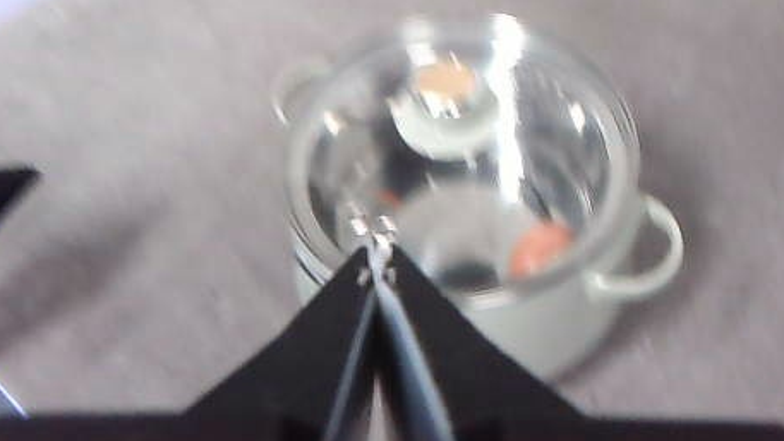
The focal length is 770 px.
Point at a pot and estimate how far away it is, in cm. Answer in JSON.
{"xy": [474, 143], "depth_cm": 48.3}
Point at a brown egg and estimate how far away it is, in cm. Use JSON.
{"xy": [539, 247], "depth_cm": 51.2}
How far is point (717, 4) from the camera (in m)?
0.771
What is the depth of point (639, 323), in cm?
56.0
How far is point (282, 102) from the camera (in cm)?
62.3
